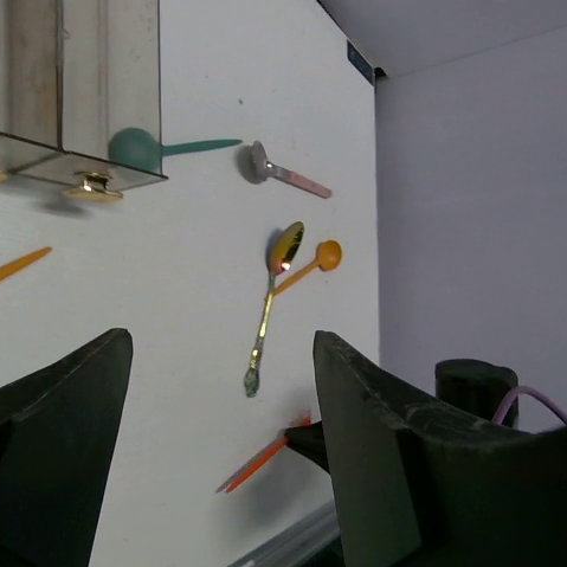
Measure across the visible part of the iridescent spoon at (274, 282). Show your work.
Physical span ≈ 18.6 cm
Opposite edges: (244, 386), (291, 225)
Span in the image = √((291 − 244)² + (386 − 225)²) = 168 px
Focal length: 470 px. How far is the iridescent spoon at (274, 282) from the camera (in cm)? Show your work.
Depth = focal length × physical span ÷ span in the image = 470 × 18.6 ÷ 168 = 52.0 cm
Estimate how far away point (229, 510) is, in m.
0.46
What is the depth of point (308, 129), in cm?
61.7
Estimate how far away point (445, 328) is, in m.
0.80
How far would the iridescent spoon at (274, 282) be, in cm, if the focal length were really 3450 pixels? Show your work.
Depth = focal length × physical span ÷ span in the image = 3450 × 18.6 ÷ 168 = 382.0 cm
